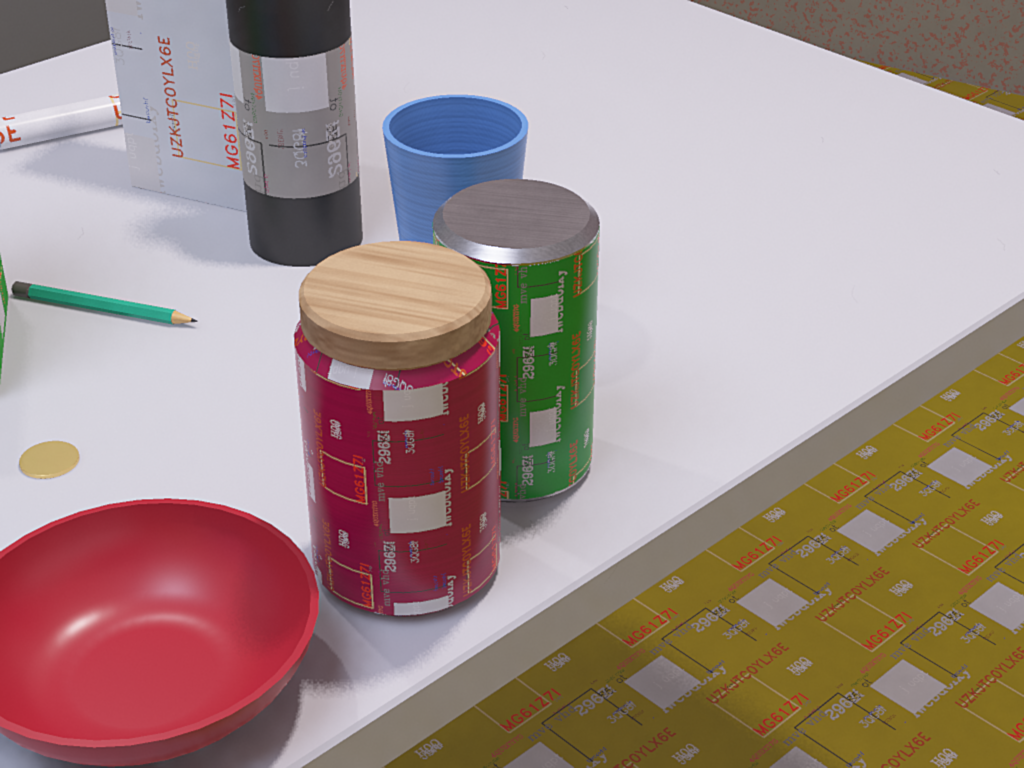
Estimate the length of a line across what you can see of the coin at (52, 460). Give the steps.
True size ≈ 2.6 cm
Edge pixels: (19, 460), (78, 460)
Size in the image = 78 − 19 = 59 px
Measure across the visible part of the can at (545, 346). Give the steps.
True size ≈ 13.1 cm
Edge pixels: (502, 179), (580, 479)
Size in the image = √((580 − 502)² + (479 − 179)²) = 310 px
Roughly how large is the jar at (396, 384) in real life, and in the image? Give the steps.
True size ≈ 14.1 cm
Edge pixels: (396, 241), (398, 615)
Size in the image = √((398 − 396)² + (615 − 241)²) = 374 px
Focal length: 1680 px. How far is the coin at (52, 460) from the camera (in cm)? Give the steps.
Distance from the camera = focal length × true size / size in the image = 1680 × 2.6 / 59 = 74.0 cm
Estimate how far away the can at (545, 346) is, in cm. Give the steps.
Distance from the camera = focal length × true size / size in the image = 1680 × 13.1 / 310 = 71.0 cm
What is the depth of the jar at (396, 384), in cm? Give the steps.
Distance from the camera = focal length × true size / size in the image = 1680 × 14.1 / 374 = 63.3 cm
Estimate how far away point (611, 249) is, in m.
0.88
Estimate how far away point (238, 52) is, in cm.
81.4
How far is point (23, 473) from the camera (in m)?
0.72
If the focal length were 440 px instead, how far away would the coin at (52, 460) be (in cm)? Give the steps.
Distance from the camera = focal length × true size / size in the image = 440 × 2.6 / 59 = 19.4 cm
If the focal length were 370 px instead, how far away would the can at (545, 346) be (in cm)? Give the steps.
Distance from the camera = focal length × true size / size in the image = 370 × 13.1 / 310 = 15.6 cm
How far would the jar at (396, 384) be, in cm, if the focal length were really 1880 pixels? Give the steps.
Distance from the camera = focal length × true size / size in the image = 1880 × 14.1 / 374 = 70.9 cm
